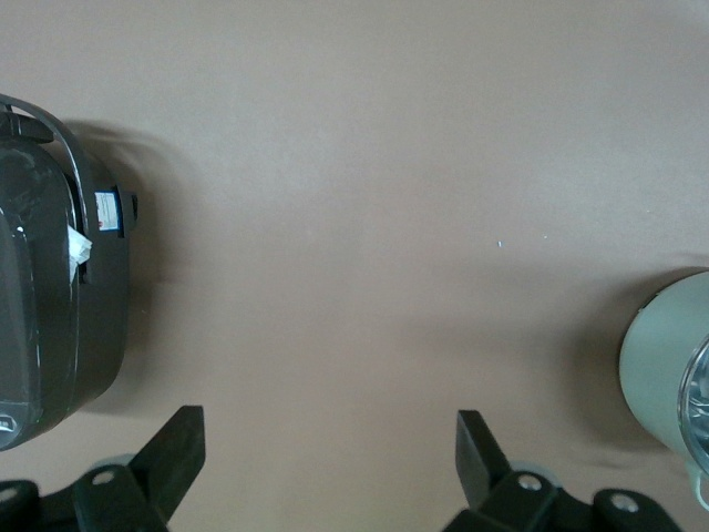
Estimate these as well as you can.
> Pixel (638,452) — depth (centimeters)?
It's about 60.1 centimeters away.
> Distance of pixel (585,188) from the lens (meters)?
I'd estimate 0.557 meters.
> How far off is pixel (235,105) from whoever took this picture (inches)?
22.2 inches.
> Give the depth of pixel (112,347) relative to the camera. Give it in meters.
The depth is 0.538 meters.
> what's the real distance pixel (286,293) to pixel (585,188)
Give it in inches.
Just about 16.6 inches.
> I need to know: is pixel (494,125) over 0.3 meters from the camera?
yep
